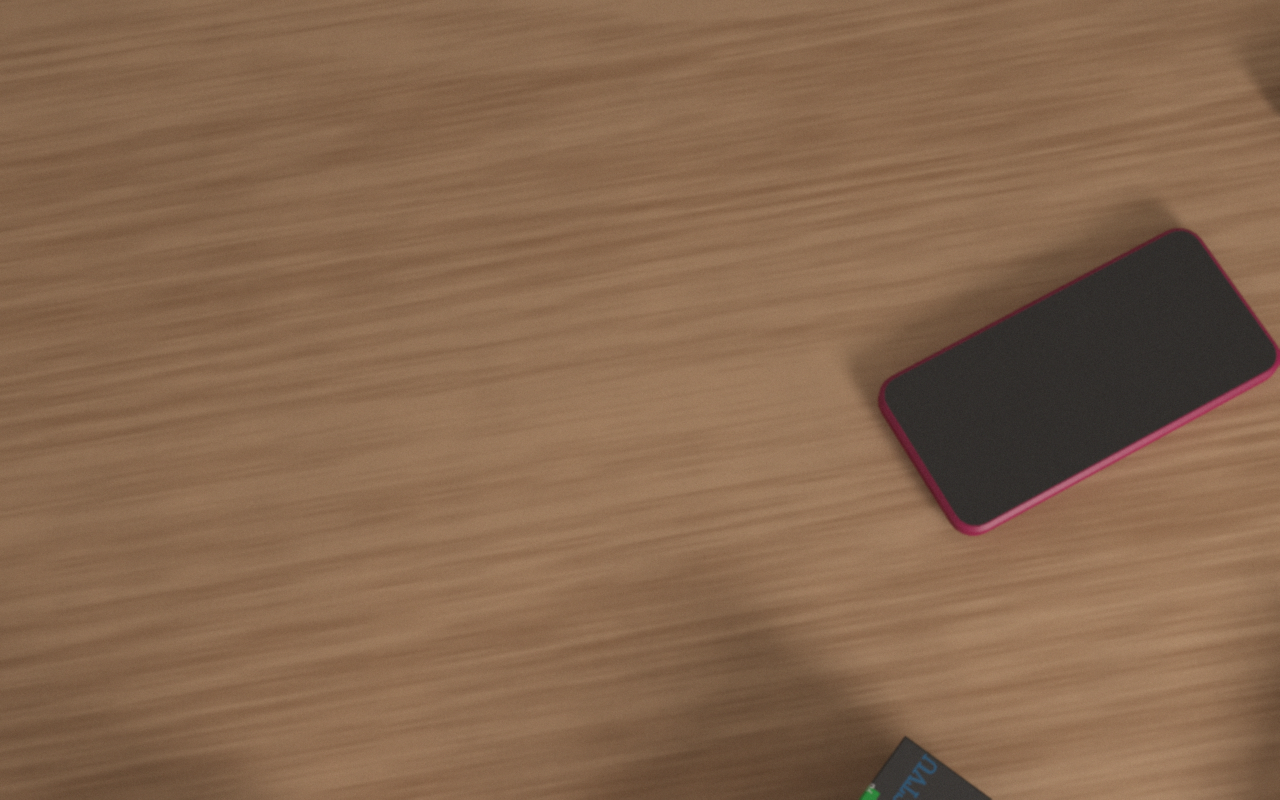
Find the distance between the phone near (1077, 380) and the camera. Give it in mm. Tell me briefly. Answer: In camera coordinates, the phone near (1077, 380) has a depth of 722 millimeters.
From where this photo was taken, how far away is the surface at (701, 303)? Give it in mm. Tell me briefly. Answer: The surface at (701, 303) is at a depth of 749 millimeters.
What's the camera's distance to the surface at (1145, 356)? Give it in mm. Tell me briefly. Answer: Seen from the camera, the surface at (1145, 356) lies at a depth of 724 millimeters.
